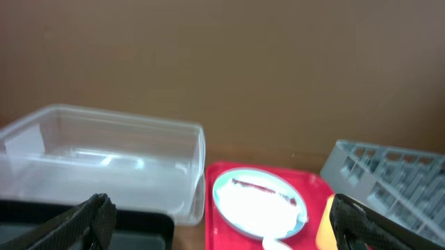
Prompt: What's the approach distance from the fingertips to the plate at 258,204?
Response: Approx. 26.4 cm

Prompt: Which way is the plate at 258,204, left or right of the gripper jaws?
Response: Right

